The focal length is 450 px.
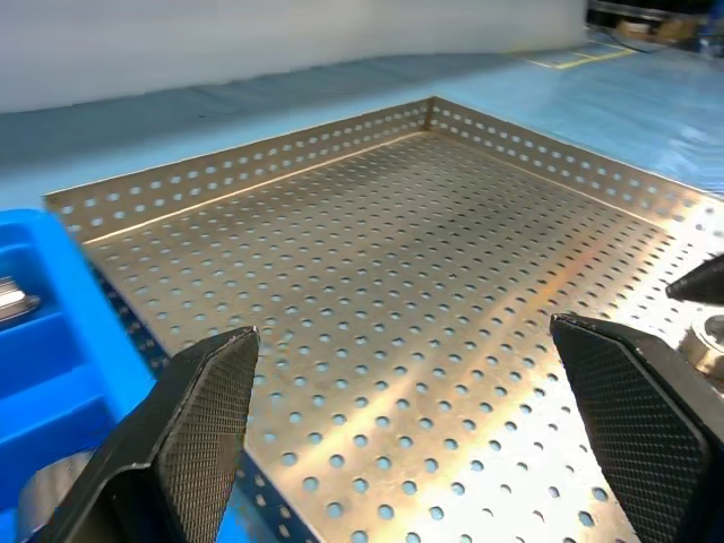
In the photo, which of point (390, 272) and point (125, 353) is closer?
point (125, 353)

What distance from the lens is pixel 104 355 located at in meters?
0.16

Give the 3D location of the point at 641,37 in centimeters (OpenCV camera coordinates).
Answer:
(77.9, -67.3, 122.7)

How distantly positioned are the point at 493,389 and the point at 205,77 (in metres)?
0.53

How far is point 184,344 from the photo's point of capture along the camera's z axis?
0.787ft

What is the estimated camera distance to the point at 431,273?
310 millimetres

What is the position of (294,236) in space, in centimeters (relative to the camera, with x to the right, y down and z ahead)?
(-5.1, -2.9, 32.9)

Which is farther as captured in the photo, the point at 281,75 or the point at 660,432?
the point at 281,75

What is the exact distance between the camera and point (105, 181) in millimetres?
301

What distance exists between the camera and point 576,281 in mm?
321

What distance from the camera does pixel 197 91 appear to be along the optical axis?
0.54 m

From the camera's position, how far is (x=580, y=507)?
0.634 ft

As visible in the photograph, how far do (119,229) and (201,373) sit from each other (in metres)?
0.29

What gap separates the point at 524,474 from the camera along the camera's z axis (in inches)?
7.97

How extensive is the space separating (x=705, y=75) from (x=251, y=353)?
1198 mm

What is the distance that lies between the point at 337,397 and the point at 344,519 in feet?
0.19

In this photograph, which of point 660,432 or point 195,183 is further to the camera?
point 195,183

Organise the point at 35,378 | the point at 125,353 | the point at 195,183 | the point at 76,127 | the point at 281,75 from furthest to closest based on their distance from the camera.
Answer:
the point at 281,75 → the point at 76,127 → the point at 195,183 → the point at 35,378 → the point at 125,353

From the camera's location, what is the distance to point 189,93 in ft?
1.74

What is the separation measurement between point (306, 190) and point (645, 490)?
0.35m

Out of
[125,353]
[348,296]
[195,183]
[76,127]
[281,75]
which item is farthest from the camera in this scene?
[281,75]

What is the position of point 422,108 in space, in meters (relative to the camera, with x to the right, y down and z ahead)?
(0.066, -0.191, 0.499)

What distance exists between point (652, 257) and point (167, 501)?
0.40m
